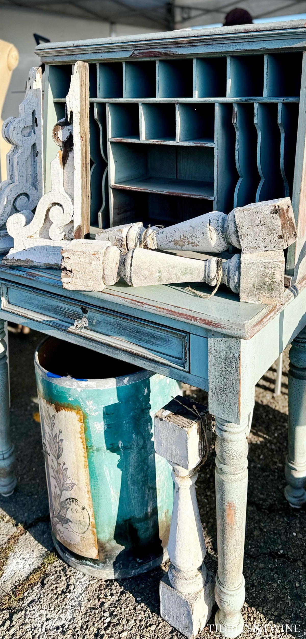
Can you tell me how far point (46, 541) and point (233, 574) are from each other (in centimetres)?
91

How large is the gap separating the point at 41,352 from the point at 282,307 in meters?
1.09

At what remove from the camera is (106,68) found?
79.1 inches

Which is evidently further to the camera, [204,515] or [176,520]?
[204,515]

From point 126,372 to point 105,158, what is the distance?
94cm

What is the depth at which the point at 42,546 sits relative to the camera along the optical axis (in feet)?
7.20

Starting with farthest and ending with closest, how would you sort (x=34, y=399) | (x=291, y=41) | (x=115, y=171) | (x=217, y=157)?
1. (x=34, y=399)
2. (x=115, y=171)
3. (x=217, y=157)
4. (x=291, y=41)

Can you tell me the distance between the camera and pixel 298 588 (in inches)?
75.4

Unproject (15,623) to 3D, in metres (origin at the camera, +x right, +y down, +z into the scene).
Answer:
(-0.49, 1.08, 1.86)

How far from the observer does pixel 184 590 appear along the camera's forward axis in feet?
5.70

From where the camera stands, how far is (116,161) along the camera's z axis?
2113 millimetres

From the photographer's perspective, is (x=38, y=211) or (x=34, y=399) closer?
(x=38, y=211)

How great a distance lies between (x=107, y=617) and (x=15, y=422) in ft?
4.74

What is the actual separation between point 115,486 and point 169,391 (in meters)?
0.40

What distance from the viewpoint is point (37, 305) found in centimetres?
192

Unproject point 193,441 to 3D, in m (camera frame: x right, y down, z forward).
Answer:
(0.12, 0.36, 1.54)

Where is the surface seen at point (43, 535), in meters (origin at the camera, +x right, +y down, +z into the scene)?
(-0.47, 0.93, 2.25)

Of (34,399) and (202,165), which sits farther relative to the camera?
(34,399)

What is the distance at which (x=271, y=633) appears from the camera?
177cm

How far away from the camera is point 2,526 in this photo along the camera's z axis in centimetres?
231

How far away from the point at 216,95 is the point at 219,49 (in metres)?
0.25

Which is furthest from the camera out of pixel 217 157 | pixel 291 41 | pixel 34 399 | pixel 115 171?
pixel 34 399

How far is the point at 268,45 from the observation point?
150cm
